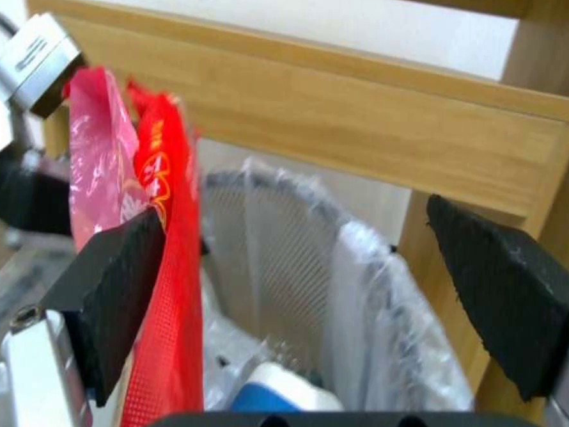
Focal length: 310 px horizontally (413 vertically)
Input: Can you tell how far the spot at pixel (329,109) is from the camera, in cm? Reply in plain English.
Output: About 29 centimeters from the camera.
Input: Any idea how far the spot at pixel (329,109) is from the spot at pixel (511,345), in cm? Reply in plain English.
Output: Best guess: 23 centimeters.
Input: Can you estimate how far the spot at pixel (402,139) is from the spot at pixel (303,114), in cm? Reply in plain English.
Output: Roughly 9 centimeters in a straight line.
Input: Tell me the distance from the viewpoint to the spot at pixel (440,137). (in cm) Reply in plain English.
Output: Its depth is about 28 centimeters.
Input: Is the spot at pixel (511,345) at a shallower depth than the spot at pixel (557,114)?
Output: Yep
